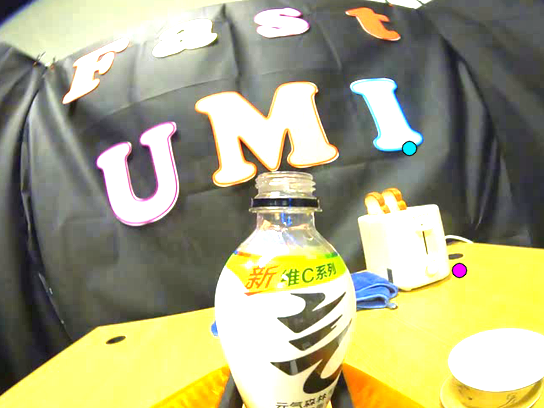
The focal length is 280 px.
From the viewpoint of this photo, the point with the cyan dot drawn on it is 76.7 centimetres away.
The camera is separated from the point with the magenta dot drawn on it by 47.0 centimetres.
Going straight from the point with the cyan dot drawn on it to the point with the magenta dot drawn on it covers 46.9 centimetres.
